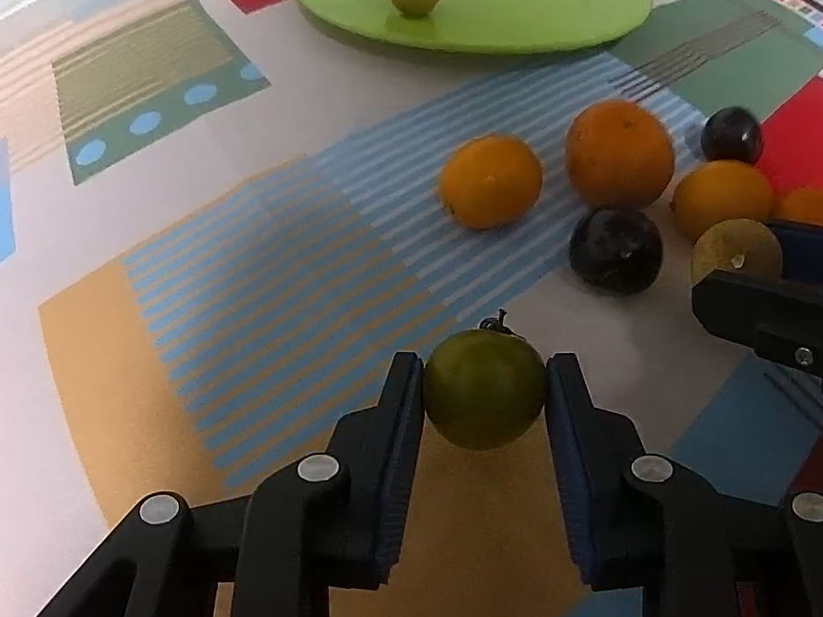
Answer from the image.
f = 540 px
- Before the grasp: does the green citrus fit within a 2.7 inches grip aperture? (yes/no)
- yes
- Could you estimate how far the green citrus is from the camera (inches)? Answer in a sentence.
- The camera's distance to the green citrus comes out to 4.2 inches.
